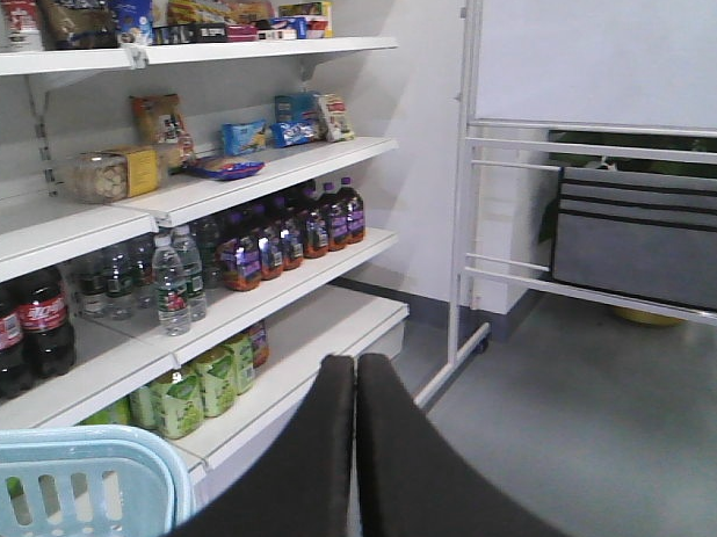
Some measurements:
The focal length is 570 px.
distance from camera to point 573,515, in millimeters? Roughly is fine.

1283 millimeters from the camera.

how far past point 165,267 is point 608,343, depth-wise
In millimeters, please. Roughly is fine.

By about 779 millimeters.

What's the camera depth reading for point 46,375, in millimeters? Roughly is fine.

Roughly 1097 millimeters.

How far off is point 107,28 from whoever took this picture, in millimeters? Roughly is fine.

About 1140 millimeters from the camera.

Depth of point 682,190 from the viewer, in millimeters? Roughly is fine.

Around 1220 millimeters.

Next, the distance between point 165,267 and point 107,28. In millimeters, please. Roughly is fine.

The distance is about 493 millimeters.

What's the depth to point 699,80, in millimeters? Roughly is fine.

Close to 1149 millimeters.

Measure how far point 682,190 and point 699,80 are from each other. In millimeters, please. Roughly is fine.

Best guess: 223 millimeters.

